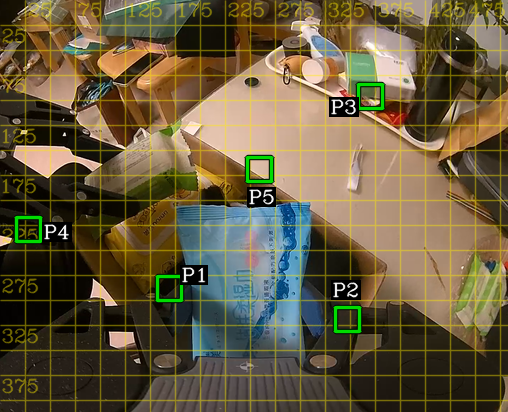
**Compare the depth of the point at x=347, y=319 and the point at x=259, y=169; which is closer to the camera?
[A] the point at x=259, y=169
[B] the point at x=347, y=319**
B

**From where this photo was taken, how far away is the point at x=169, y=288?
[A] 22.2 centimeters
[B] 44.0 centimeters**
A

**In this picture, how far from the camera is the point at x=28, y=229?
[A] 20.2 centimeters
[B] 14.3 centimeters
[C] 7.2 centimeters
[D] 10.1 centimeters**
D

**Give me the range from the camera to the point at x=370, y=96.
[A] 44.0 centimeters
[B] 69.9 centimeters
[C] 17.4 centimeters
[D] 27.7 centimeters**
A

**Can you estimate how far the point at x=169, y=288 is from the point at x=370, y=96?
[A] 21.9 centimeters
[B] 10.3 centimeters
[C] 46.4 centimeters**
C

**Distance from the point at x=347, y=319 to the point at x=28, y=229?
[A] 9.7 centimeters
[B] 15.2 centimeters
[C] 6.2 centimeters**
B

